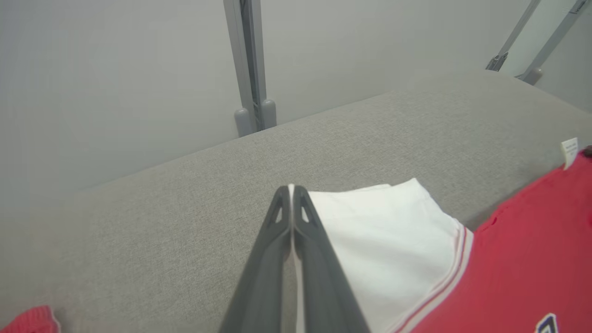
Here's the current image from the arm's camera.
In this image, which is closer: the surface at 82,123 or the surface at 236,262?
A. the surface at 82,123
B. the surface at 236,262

B

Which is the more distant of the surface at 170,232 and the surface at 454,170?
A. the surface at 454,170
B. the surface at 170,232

A

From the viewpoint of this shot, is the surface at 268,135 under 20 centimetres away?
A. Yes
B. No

B

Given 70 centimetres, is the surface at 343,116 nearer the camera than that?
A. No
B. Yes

B

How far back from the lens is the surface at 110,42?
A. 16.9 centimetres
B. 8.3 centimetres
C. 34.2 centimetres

C

